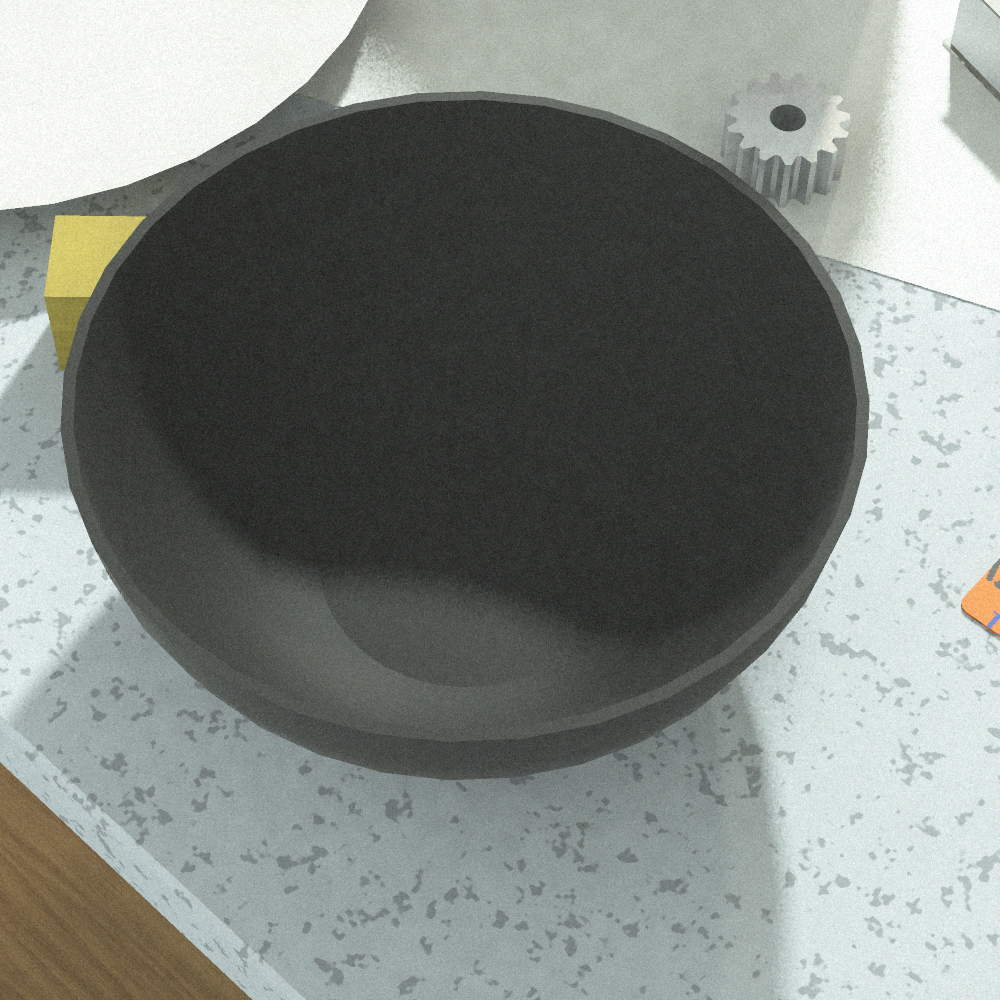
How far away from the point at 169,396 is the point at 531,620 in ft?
0.356

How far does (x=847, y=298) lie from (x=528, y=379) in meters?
0.098

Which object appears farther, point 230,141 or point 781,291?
point 230,141

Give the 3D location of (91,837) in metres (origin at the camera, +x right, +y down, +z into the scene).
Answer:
(-0.103, 0.085, 0.640)

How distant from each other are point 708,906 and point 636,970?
2.4 cm

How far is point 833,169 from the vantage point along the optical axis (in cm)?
72.8

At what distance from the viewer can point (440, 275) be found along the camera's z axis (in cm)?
68.0

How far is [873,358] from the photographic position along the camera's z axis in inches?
27.67

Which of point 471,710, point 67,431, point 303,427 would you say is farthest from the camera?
point 303,427

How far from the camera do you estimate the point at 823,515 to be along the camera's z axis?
1.980ft

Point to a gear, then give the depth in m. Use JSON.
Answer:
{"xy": [785, 138], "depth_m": 0.723}

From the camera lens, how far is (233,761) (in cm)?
63.0

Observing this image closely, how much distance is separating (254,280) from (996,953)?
253 mm

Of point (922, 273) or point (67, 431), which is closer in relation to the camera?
point (67, 431)

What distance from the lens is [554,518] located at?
667 mm

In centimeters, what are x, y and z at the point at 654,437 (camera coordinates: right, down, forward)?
(4.1, -1.7, 67.0)

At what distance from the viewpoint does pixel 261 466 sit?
0.665 meters

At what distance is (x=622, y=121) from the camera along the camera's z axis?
646 millimetres
